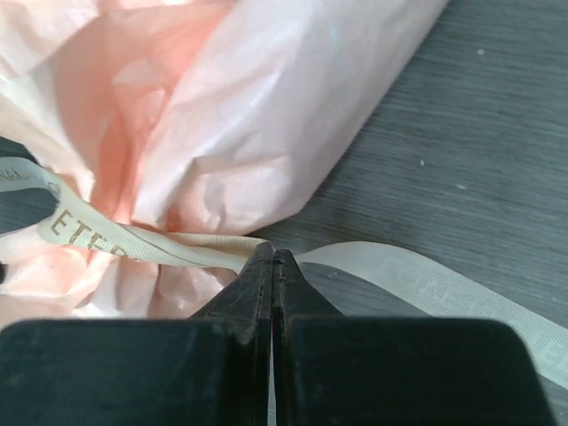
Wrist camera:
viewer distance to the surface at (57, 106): 129mm.
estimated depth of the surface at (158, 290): 165mm.
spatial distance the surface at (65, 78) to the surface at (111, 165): 38mm.
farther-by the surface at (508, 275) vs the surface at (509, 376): 148mm.
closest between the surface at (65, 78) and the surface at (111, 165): The surface at (65, 78).
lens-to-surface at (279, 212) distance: 147mm.
